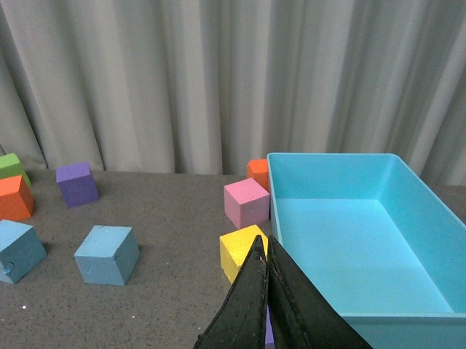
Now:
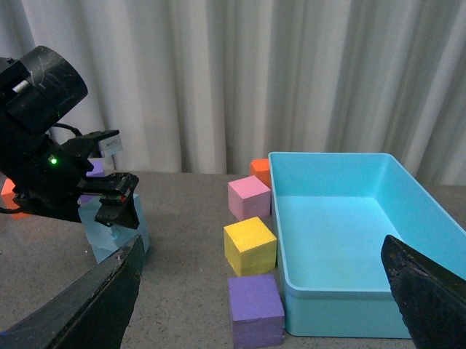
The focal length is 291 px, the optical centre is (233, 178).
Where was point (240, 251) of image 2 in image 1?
[237, 264]
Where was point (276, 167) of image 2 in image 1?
[275, 168]
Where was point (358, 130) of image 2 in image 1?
[361, 128]
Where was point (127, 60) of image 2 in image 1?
[114, 54]
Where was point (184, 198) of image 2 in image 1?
[178, 202]
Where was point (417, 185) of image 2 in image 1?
[424, 186]
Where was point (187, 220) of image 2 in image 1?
[180, 226]
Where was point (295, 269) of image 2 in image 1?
hidden
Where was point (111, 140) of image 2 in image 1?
moved
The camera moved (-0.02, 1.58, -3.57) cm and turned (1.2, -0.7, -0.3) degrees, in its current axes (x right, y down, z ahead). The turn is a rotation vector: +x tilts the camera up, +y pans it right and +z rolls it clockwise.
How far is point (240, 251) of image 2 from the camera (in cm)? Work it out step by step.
Match in image 1: (237, 264)
Lens distortion: small
Corrected for the turn = (237, 264) rotated by (-1.2, 0.7, 0.3) degrees = (240, 271)
Shift in y = 271 - 251 = 20 px
Pixels from centre = 271 - 178 = 93 px
Depth = (focal length · move down - pixels from centre · move ahead) / shift = (291 · 1.58 - 93 · (-3.57)) / 20 = (459.78 - (-332.01)) / 20 = 791.79 / 20 = 39.6 cm
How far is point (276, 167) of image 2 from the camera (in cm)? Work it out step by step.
Match in image 1: (275, 168)
Lens distortion: small
Corrected for the turn = (275, 168) rotated by (-1.2, 0.7, 0.3) degrees = (279, 174)
Shift in y = 174 - 167 = 7 px, too small to triangulate
Depth ≈ 58.9 cm
